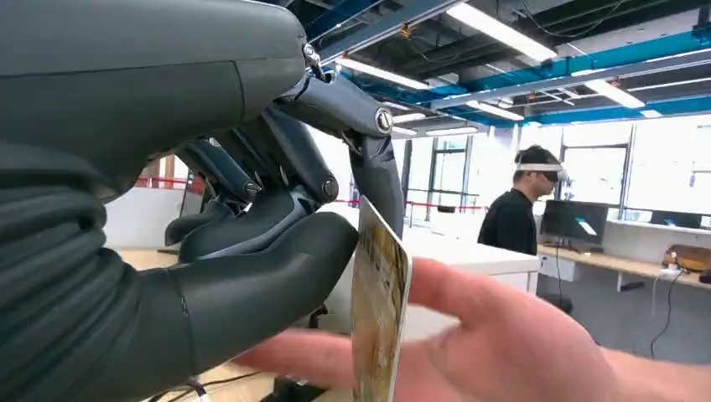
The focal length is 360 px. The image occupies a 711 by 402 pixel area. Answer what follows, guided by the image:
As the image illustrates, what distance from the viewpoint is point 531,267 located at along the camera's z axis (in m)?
0.434

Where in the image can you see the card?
(379, 314)
